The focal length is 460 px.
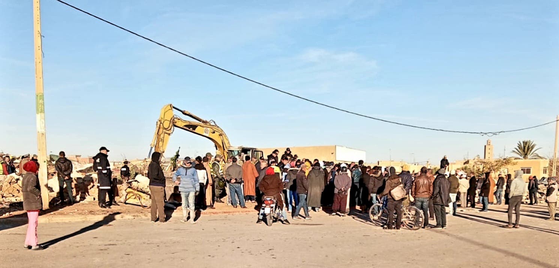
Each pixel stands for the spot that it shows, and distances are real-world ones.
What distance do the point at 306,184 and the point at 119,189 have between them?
709 cm

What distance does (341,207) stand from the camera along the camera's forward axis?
16469mm

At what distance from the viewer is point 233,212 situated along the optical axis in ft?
52.9

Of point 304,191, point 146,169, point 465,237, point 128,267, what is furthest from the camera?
point 146,169

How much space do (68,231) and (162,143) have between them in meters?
11.5

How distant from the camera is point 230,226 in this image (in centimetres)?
1297

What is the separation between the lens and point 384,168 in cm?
2017

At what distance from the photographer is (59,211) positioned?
1379cm

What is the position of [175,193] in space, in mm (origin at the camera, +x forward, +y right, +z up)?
(17328, -3897, -2230)

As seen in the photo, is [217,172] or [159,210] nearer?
[159,210]

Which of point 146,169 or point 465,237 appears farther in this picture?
point 146,169

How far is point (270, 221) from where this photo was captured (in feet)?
43.6

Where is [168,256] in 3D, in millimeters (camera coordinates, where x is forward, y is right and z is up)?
(8727, -2104, -2327)

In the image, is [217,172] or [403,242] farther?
[217,172]

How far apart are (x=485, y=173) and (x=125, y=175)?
643 inches

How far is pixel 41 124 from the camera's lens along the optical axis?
539 inches

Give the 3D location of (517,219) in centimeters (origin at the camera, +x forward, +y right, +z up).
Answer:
(1452, 748, -269)

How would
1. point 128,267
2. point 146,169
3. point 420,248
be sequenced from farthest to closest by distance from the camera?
point 146,169 → point 420,248 → point 128,267

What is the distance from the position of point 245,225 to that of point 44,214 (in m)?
5.76

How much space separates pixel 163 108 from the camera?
22.8 meters

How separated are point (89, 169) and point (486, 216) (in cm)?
1989

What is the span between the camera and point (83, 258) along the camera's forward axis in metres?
8.43

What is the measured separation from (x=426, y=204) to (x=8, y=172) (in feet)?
61.8
